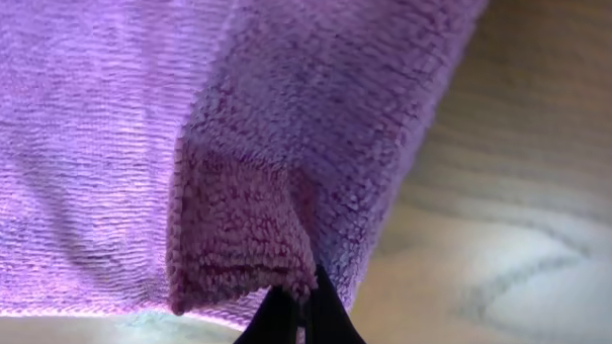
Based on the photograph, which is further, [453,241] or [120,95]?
[453,241]

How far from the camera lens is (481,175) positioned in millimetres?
123

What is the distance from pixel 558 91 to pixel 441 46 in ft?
0.166

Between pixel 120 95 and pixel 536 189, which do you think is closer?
pixel 120 95

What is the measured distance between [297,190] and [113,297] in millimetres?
77

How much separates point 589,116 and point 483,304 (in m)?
0.090

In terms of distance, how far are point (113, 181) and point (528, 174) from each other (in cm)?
14.8

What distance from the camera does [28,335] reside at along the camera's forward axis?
0.119 meters

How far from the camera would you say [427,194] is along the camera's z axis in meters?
0.123

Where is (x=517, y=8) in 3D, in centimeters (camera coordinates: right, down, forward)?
(6.5, -5.0, 10.0)

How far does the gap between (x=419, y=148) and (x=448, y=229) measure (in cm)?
3.9

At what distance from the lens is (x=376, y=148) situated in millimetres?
106

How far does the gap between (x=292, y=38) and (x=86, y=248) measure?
0.096 m

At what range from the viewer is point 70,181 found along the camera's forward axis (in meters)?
0.100

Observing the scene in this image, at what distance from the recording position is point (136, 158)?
0.326 ft

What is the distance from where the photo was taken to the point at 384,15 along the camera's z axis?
3.65 inches

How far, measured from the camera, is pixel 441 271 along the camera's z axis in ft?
0.459

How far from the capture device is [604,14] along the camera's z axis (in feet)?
0.346

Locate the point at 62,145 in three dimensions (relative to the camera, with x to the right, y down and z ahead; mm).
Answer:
(-72, -8, 95)

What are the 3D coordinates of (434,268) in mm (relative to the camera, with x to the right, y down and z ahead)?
(54, 41, 139)
